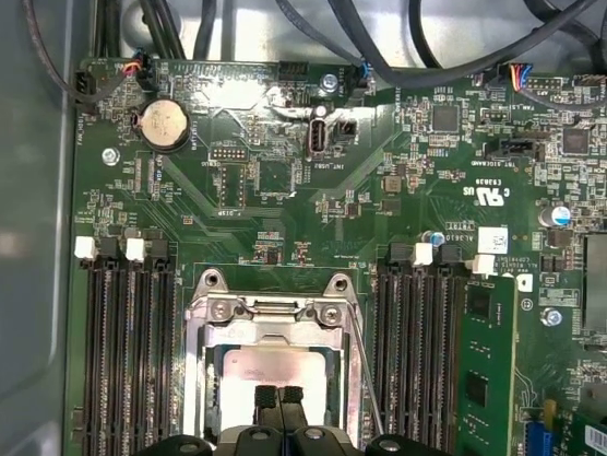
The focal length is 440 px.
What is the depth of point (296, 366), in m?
0.179
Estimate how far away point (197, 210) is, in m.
0.189
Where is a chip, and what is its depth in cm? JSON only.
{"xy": [445, 116], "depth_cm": 18.9}
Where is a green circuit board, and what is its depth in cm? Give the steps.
Location: (465, 165)
Opposite edges: (72, 271), (599, 273)
Apparent span = √((599 - 72)² + (273 - 271)²) = 527 px
Real span ≈ 22.6 cm
Depth = focal length × real span / apparent span = 440 × 22.6 / 527 = 18.9 cm
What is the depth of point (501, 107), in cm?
18.9
